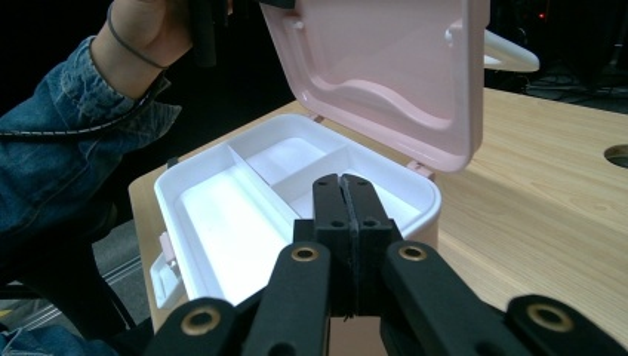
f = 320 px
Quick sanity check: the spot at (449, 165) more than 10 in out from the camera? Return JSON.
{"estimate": false}

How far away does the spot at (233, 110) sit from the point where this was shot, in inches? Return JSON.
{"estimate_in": 36.2}

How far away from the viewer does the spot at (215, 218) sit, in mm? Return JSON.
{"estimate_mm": 267}

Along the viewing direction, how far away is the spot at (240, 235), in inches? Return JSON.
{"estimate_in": 9.7}

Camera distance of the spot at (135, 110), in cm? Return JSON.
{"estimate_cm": 34.5}

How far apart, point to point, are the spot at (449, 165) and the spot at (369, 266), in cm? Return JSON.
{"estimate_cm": 15.0}

